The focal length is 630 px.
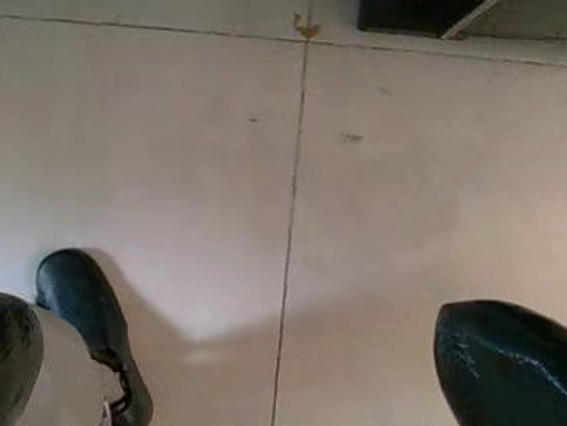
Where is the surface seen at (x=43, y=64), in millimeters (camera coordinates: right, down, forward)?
(-248, -154, 629)

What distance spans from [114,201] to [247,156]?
0.481ft

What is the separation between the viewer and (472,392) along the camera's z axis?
0.308 ft

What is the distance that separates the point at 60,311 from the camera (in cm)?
58.4

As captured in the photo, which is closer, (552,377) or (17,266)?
(552,377)

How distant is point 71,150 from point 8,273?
0.476 ft

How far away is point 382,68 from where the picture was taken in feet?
2.279

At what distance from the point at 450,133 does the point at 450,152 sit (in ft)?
0.065

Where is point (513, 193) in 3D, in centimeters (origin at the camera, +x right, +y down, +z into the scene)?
(24.7, -1.9, 71.9)

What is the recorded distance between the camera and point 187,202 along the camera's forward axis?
651mm

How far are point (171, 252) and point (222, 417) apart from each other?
0.183 metres

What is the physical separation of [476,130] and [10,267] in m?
0.520

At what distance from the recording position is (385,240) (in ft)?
2.273

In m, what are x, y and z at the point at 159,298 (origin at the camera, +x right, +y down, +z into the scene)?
(-0.130, 0.090, 0.641)

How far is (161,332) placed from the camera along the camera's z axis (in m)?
0.639

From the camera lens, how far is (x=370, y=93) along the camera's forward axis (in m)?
0.692

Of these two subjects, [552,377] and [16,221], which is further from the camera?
[16,221]

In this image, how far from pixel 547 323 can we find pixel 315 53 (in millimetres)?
621

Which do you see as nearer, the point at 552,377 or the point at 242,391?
the point at 552,377

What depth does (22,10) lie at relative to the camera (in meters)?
0.627

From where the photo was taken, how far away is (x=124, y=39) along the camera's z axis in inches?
25.31
